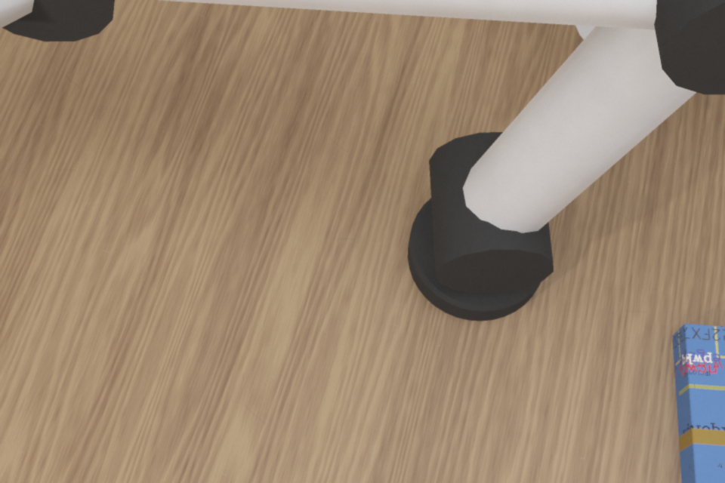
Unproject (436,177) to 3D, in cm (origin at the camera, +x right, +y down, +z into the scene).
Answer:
(6.4, -5.5, 83.9)

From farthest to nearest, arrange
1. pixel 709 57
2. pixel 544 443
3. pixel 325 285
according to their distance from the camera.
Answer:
1. pixel 325 285
2. pixel 544 443
3. pixel 709 57

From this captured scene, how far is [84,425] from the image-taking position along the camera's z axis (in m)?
0.86

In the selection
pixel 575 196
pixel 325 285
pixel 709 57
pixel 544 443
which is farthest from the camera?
pixel 325 285

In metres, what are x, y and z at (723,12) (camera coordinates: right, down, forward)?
(0.185, -0.117, 0.498)

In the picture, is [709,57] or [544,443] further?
[544,443]

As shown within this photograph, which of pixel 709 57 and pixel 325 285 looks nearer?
pixel 709 57

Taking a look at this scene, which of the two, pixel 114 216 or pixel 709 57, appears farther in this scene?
pixel 114 216

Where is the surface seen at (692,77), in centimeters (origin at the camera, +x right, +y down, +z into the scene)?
(18.8, -9.3, 55.3)

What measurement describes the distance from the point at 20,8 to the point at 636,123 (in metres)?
0.43

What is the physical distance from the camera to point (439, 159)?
836 millimetres

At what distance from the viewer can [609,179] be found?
969mm

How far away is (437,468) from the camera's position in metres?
0.85

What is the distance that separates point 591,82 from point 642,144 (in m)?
0.39

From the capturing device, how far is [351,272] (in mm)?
923

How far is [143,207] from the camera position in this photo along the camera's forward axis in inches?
37.22

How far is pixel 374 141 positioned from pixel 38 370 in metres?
0.39

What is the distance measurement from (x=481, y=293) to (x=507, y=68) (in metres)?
0.27

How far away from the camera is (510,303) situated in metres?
0.88

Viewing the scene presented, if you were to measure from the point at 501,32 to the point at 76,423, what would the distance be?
0.58 metres

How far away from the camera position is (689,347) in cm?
86.1

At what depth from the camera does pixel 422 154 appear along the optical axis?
0.98 m

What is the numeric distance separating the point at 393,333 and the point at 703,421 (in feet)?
0.92
